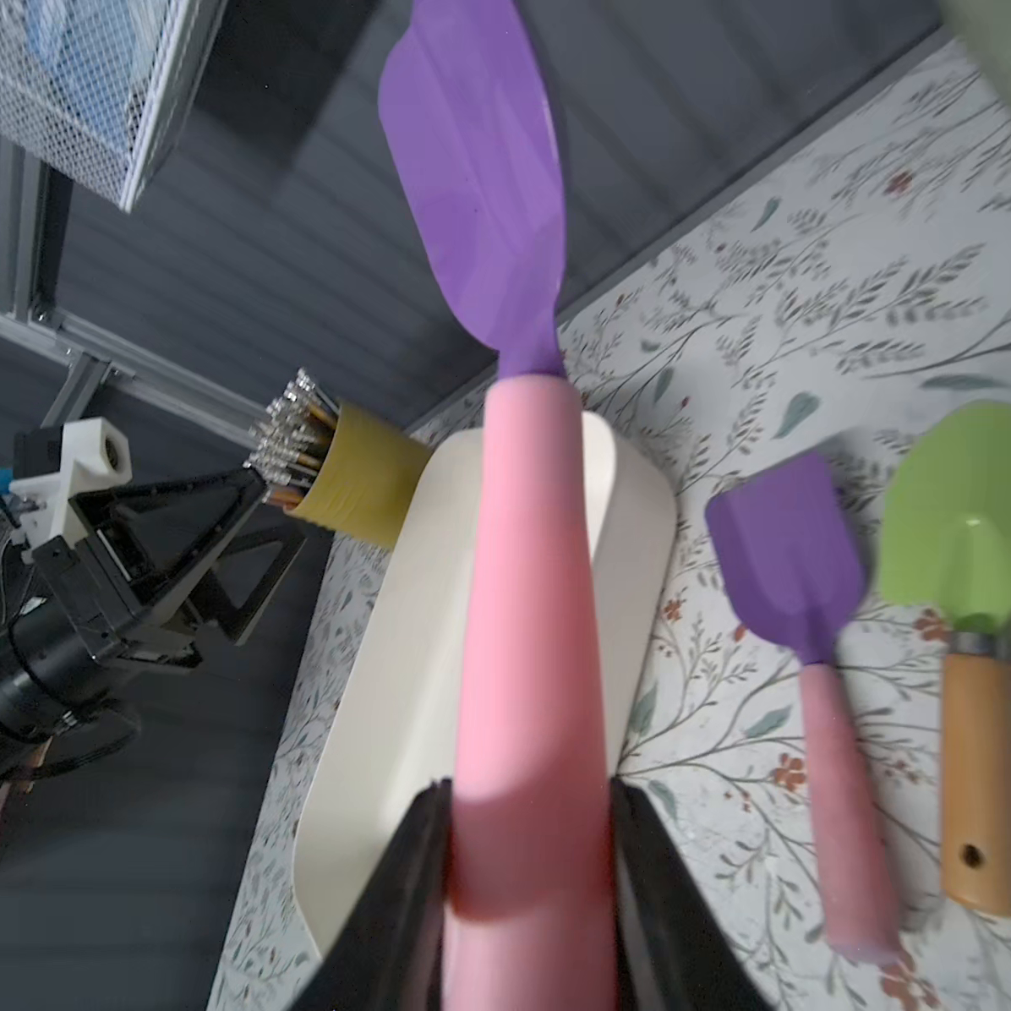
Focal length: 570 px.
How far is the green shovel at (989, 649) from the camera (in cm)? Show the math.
Physical size ≈ 19.1 cm
Edge pixels: (989, 402), (989, 912)
Apparent size = 912 − 402 = 510 px
Depth = focal length × physical size / apparent size = 570 × 19.1 / 510 = 21.3 cm
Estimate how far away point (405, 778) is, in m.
0.492
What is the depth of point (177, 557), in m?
0.264
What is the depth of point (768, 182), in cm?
42.7
